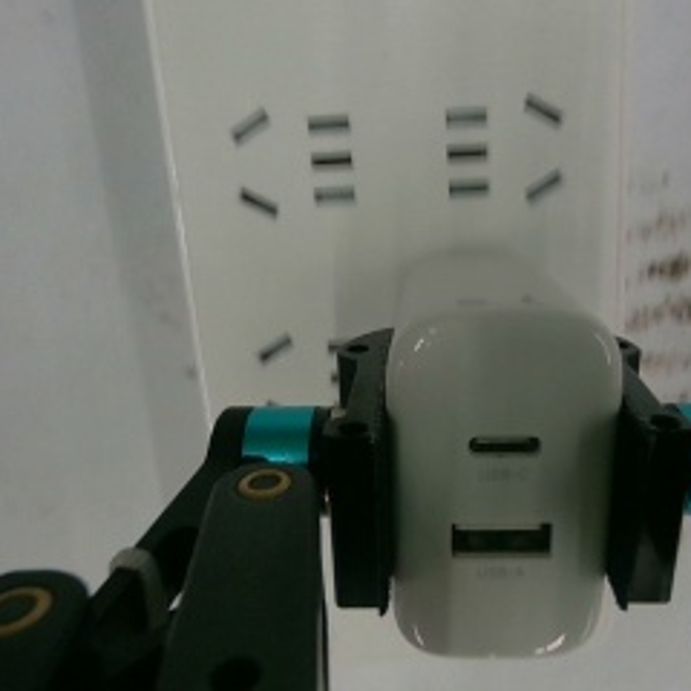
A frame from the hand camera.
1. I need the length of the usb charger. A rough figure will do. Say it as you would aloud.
seven centimetres
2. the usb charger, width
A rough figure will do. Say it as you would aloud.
three centimetres
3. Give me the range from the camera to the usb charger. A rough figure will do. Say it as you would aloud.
eight centimetres
